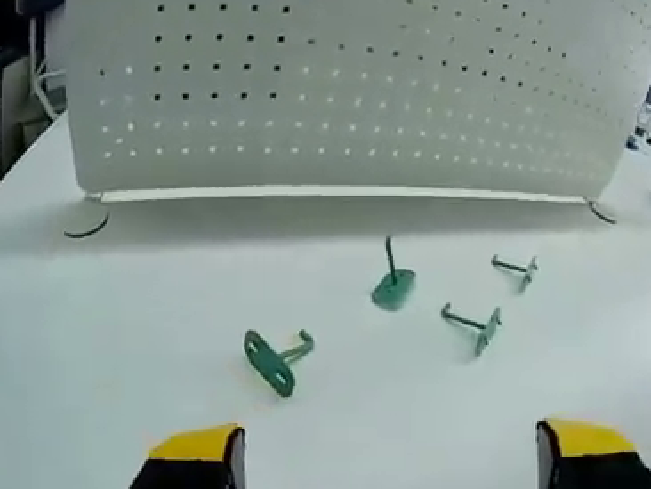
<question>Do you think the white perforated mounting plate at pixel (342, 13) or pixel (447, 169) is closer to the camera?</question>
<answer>The white perforated mounting plate at pixel (342, 13)</answer>
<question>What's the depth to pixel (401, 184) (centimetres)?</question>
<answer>40 cm</answer>
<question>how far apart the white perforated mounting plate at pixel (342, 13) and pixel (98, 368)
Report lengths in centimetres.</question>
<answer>32 cm</answer>
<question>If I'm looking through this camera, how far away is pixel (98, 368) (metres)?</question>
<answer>0.19 m</answer>
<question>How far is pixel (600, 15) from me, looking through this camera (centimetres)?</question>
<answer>29 cm</answer>
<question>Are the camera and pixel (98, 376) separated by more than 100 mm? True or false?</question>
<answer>True</answer>
